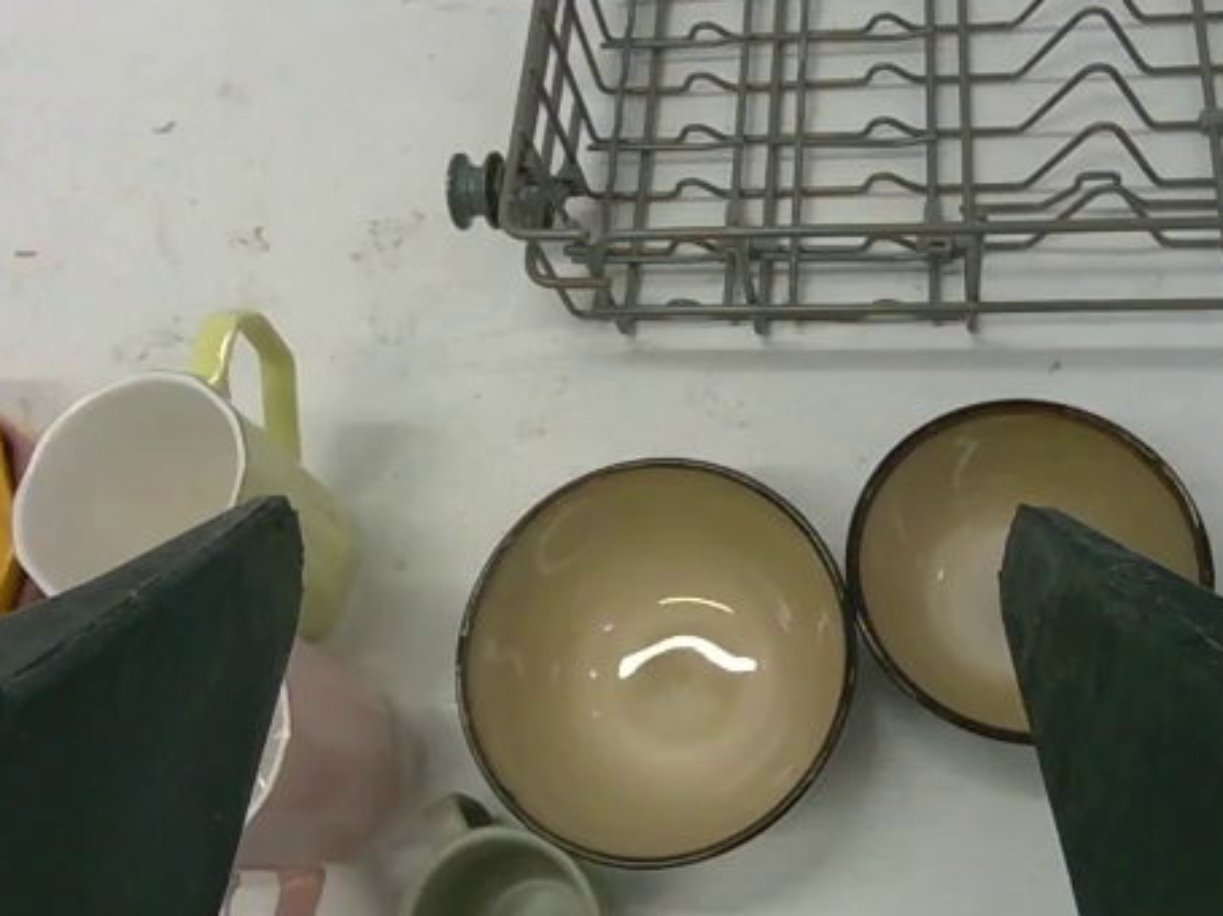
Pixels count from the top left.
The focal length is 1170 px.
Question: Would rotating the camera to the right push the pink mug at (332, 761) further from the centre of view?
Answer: Yes

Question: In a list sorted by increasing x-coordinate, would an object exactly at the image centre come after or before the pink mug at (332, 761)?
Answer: After

